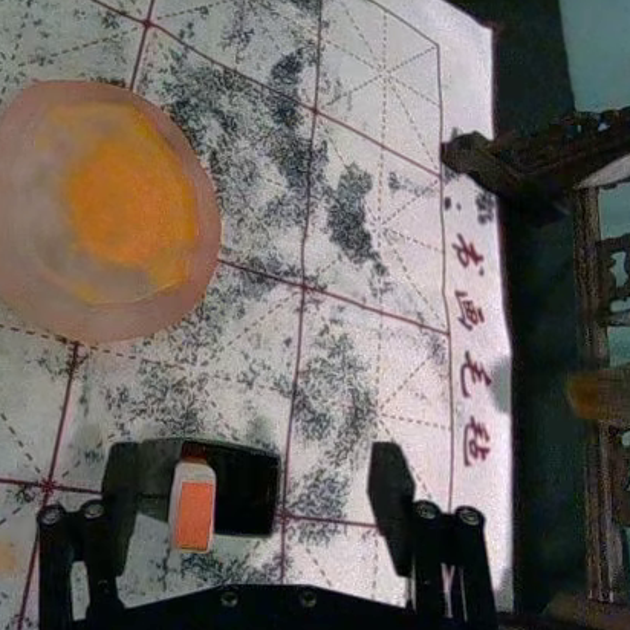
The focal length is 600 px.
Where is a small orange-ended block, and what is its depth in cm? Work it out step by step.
Pixel: (194, 479)
Edges: (189, 551), (194, 461)
Apparent size = √((194 - 189)² + (551 - 461)²) = 90 px
Real size ≈ 2.2 cm
Depth = focal length × real size / apparent size = 600 × 2.2 / 90 = 14.7 cm
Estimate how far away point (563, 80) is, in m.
0.476
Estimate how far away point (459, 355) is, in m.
0.327
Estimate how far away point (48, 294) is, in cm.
20.8
